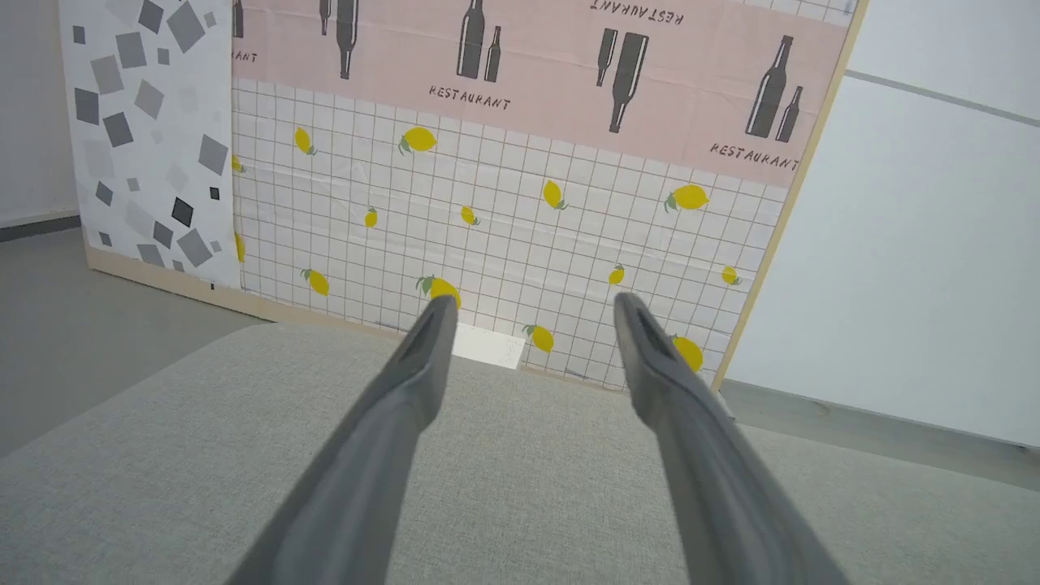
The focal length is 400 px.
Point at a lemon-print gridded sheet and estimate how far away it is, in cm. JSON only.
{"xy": [529, 262], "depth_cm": 94.2}
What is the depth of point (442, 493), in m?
0.29
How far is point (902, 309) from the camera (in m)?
1.01
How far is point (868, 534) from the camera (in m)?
0.31
